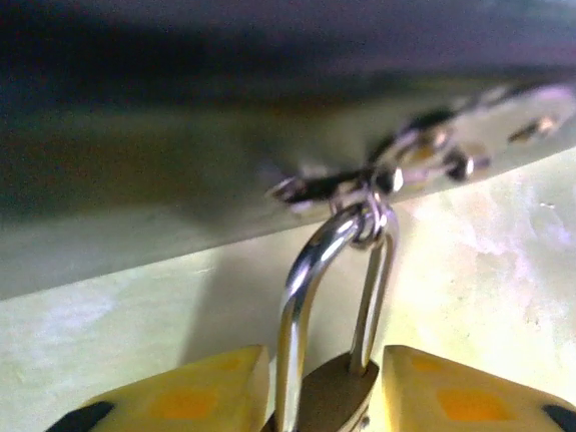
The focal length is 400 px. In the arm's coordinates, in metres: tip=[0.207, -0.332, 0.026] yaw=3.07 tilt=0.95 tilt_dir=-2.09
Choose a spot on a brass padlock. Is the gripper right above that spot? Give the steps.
Brass padlock: at (331, 407)
Spot straight below the gripper: (325, 340)
Error right in the picture ≈ -0.005 m
Error up in the picture ≈ -0.013 m
Picture right, in the arm's axes = (cos(yaw), sin(yaw)) = (cos(3.07), sin(3.07)) = (-0.997, 0.072)
Picture up, in the arm's axes = (-sin(yaw), cos(yaw)) = (-0.072, -0.997)
Move = error right · picture right + error up · picture up = -0.005 · (-0.997, 0.072) + (-0.013) · (-0.072, -0.997) = (0.006, 0.013) m
Target = tip + move = (0.207, -0.332) + (0.006, 0.013) = (0.213, -0.319) m
Distance to move = √(0.006² + 0.013²) = 0.014 m
Lined up (within 0.02 m)? 0.014 < 0.02, so yes
